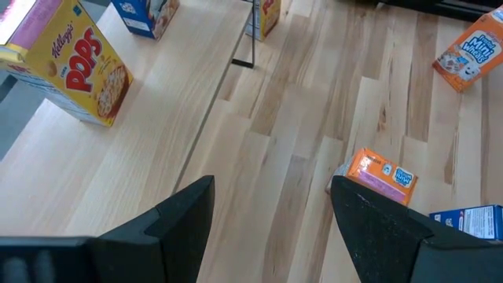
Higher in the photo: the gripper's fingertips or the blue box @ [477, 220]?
The gripper's fingertips
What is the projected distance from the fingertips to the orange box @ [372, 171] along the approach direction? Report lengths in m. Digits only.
0.174
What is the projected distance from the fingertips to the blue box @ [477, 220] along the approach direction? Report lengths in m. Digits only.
0.157
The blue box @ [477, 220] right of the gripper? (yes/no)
Yes
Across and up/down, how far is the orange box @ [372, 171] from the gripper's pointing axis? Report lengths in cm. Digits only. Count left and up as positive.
(-13.0, -7.8)
